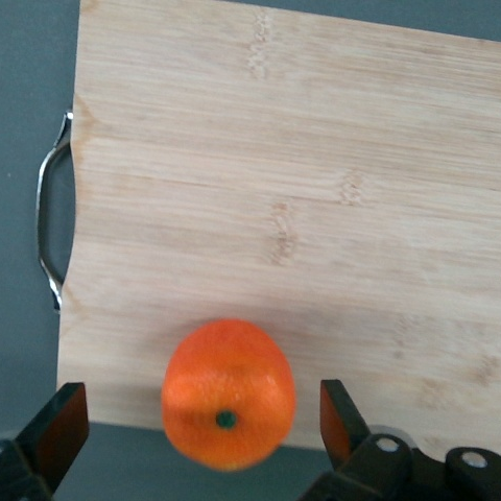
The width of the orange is 63 millimetres.
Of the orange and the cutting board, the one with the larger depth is the cutting board.
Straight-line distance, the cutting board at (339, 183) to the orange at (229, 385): 119 millimetres.
